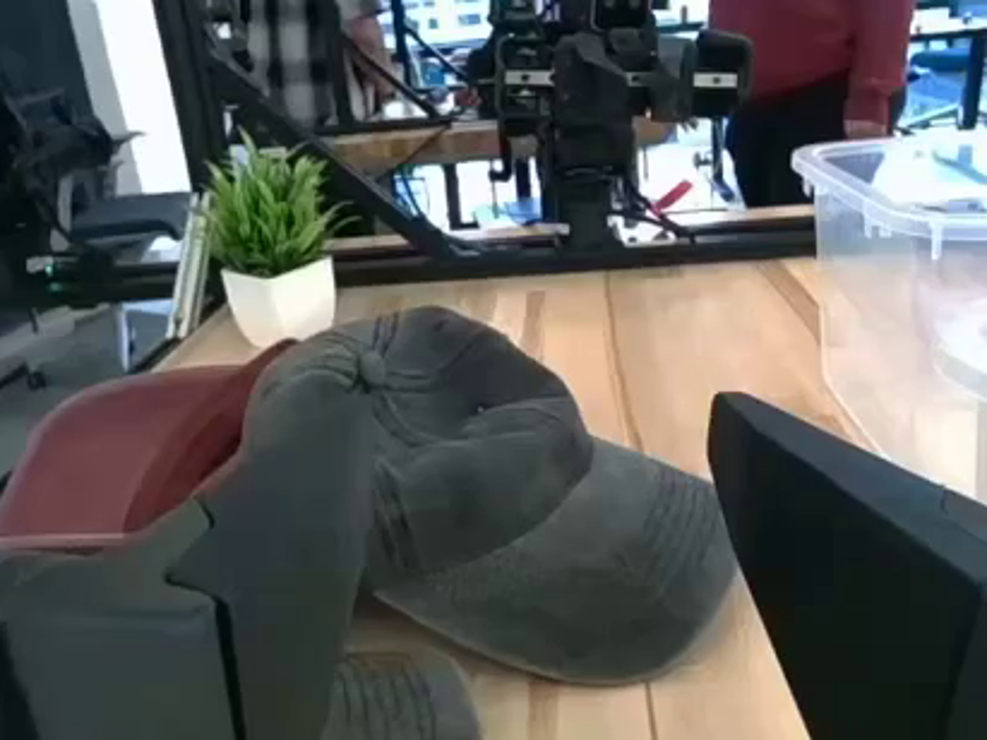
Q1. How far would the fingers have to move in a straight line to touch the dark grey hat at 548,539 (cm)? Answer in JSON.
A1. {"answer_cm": 22.4}

